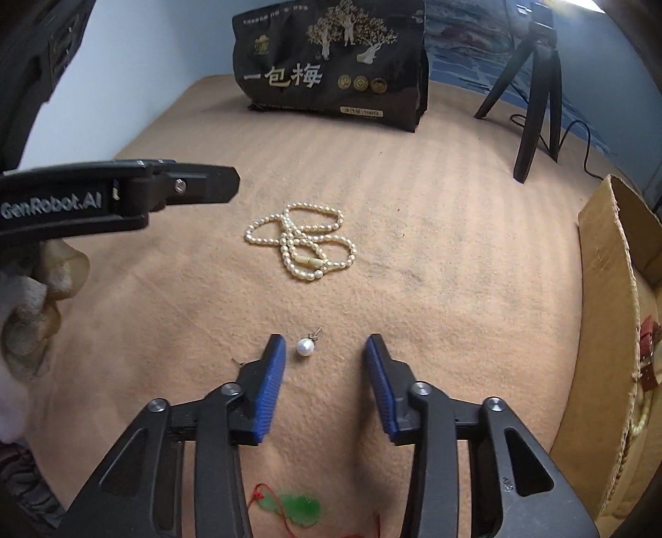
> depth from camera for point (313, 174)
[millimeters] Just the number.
196
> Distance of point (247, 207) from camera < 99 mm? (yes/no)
No
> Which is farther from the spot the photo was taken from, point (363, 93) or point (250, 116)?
point (250, 116)
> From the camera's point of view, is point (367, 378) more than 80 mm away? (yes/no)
Yes
